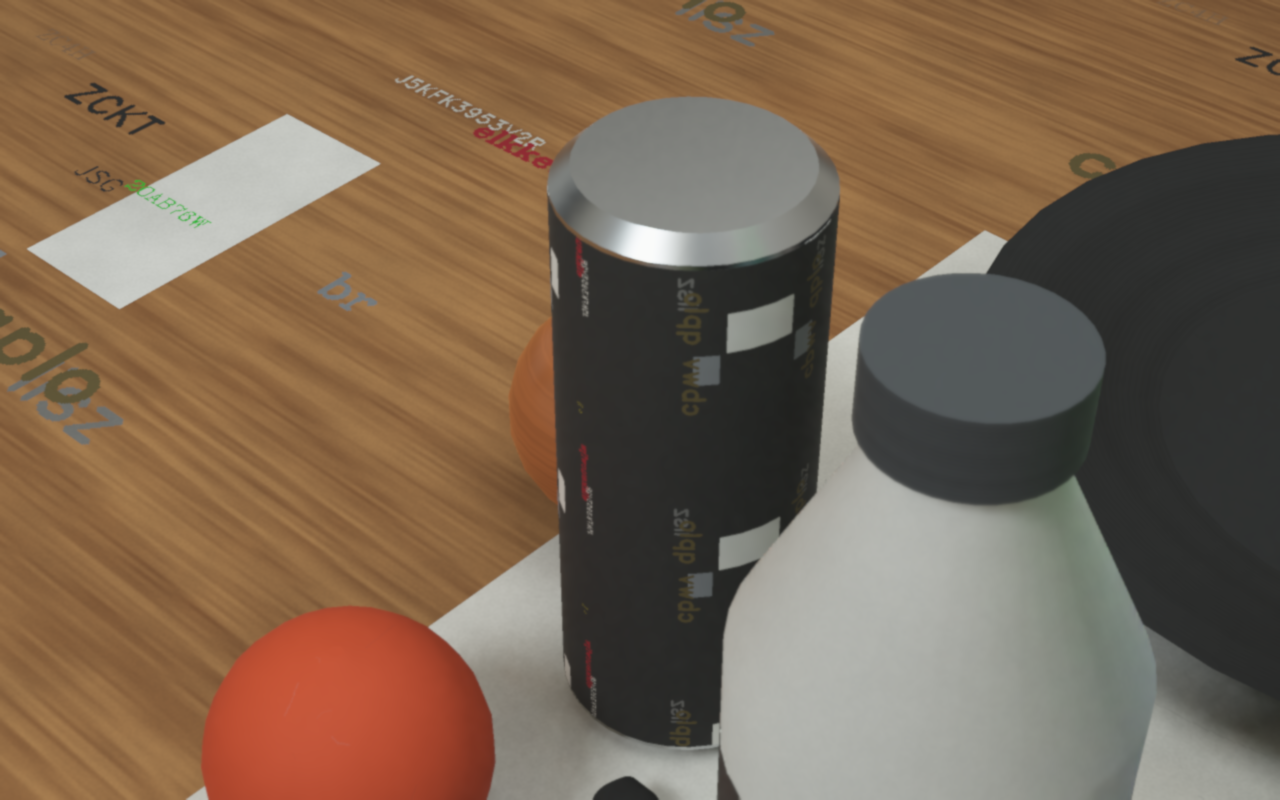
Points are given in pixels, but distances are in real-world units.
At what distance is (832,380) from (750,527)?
14.6cm

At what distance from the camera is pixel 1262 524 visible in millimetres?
473

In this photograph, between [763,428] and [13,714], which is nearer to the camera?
[763,428]

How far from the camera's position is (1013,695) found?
25.1 cm

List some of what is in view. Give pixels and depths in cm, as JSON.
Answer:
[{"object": "can", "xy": [681, 390], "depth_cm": 35.6}]

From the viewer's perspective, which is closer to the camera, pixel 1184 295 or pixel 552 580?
pixel 552 580

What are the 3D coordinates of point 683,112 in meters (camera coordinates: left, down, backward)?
(-0.008, -0.054, -0.369)

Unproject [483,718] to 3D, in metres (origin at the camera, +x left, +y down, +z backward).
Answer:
(0.030, 0.061, -0.380)

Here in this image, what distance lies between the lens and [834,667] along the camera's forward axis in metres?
0.256

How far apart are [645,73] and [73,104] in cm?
18.4

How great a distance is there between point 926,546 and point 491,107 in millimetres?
408

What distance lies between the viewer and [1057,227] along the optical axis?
543 mm

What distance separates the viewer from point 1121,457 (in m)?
0.484

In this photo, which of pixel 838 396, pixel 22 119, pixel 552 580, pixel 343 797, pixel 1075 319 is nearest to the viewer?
pixel 1075 319

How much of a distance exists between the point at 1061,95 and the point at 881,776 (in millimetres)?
422

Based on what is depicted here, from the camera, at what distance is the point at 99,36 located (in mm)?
665

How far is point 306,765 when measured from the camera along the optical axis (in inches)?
14.13

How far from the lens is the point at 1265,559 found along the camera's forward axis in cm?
46.3
